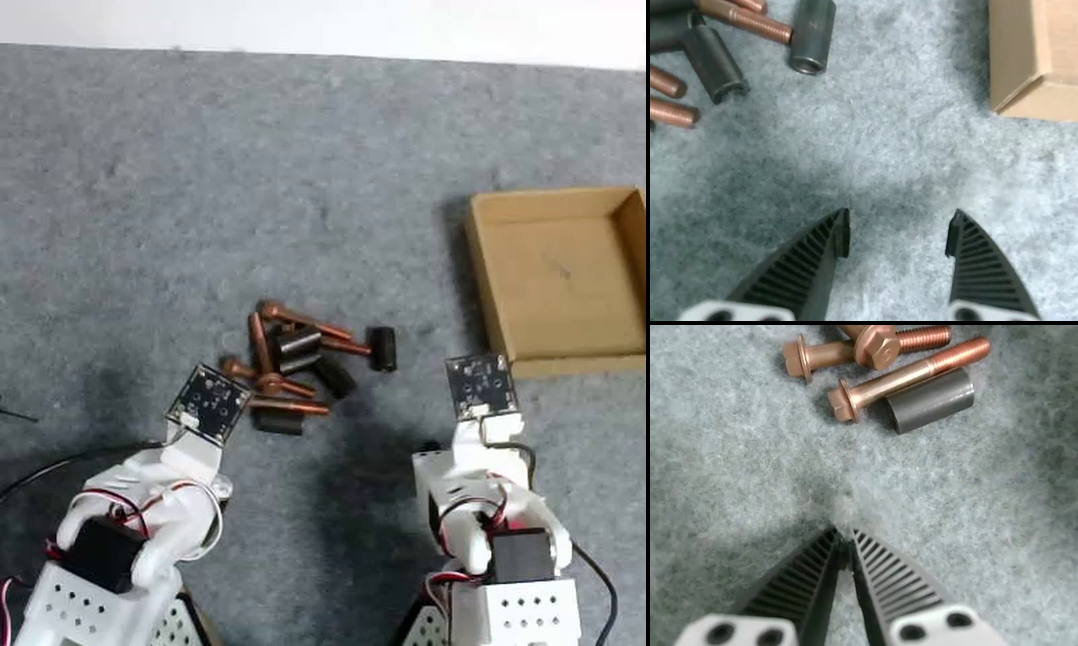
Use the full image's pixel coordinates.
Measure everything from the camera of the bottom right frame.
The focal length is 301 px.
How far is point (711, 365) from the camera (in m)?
0.14
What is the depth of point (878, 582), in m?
0.09
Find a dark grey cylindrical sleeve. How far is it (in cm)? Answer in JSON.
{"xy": [931, 400], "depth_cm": 12.6}
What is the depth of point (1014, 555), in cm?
12.9
